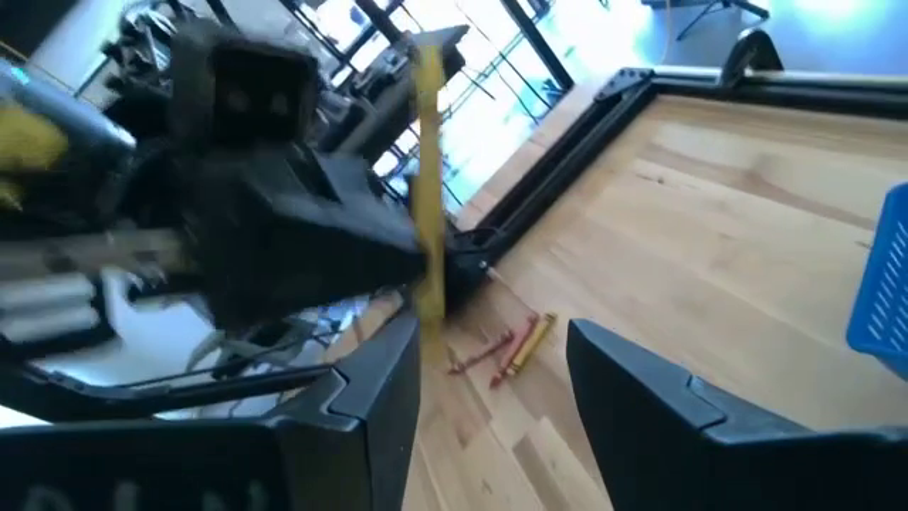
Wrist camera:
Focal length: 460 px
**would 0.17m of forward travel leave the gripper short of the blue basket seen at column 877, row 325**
no

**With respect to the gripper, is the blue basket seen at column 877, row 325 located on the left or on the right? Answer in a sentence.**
That's right.

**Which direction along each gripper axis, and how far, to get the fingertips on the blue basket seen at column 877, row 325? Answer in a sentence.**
You'd move 0.217m to the right, 0.068m down and 0.125m forward.

